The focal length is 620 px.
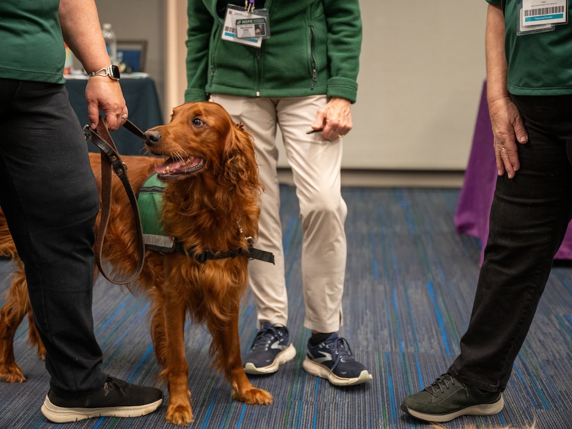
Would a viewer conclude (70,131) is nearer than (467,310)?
Yes

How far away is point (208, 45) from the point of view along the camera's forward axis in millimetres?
2118

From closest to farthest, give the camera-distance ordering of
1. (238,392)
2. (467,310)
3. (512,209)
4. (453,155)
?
(512,209)
(238,392)
(467,310)
(453,155)

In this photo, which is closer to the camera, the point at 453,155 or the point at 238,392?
the point at 238,392

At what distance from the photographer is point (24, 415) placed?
1829 mm

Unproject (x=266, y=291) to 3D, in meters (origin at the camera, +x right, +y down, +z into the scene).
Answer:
(-0.07, 0.27, 2.18)

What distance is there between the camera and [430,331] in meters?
2.50

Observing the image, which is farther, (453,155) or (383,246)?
(453,155)

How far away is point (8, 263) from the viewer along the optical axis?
3.25 meters

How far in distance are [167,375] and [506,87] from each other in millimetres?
1270

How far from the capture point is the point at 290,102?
2.01 m

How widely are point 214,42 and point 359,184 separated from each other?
3516 mm

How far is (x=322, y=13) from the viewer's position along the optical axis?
1.99m

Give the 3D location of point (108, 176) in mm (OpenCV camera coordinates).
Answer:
(-499, -106, 1743)

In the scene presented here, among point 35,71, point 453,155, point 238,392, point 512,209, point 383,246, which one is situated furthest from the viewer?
point 453,155

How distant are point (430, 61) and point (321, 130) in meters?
3.39

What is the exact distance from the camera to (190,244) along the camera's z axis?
1.78 m

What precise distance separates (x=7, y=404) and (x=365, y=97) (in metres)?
3.91

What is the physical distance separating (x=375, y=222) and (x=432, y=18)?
1846mm

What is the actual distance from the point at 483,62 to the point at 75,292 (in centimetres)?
426

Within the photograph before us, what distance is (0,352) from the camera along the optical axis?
6.72ft

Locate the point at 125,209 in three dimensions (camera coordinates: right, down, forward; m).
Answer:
(-0.50, -0.01, 1.95)

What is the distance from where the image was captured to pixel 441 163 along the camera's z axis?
5.25 metres
